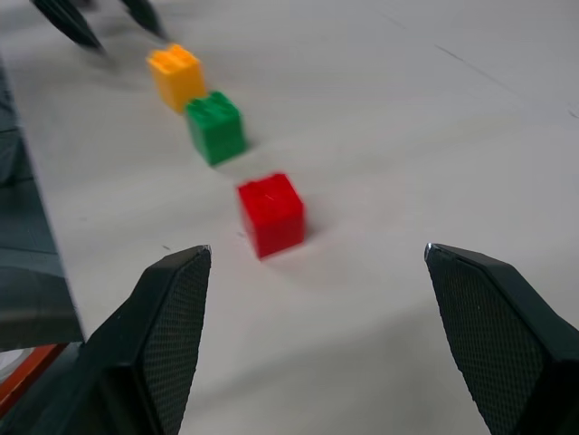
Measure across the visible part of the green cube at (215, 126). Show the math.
True size ≈ 4.4 cm
Opposite edges: (204, 98), (228, 157)
Apparent size = sqrt((228 - 204)^2 + (157 - 98)^2) = 64 px
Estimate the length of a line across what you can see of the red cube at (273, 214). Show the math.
True size ≈ 4.2 cm
Opposite edges: (260, 180), (286, 248)
Apparent size = sqrt((286 - 260)^2 + (248 - 180)^2) = 73 px
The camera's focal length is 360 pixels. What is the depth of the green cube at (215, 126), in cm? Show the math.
Depth = focal length * true size / apparent size = 360 * 4.4 / 64 = 24.8 cm
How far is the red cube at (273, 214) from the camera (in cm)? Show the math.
Depth = focal length * true size / apparent size = 360 * 4.2 / 73 = 20.7 cm
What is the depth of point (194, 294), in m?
0.09
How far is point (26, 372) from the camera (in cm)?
67.1
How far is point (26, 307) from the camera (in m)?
0.43
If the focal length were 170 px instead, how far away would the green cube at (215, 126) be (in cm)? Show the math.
Depth = focal length * true size / apparent size = 170 * 4.4 / 64 = 11.7 cm
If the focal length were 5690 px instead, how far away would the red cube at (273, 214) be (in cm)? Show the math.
Depth = focal length * true size / apparent size = 5690 * 4.2 / 73 = 327.4 cm
